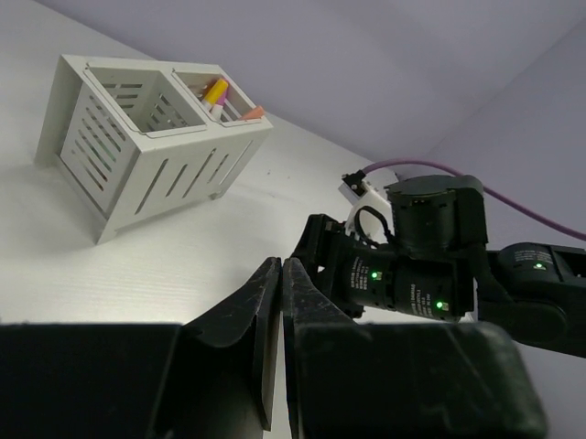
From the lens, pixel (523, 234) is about 74.1 cm away.
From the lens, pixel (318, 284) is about 33.7 cm away.
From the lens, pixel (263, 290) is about 10.3 cm away.
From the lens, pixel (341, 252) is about 33.6 cm away.
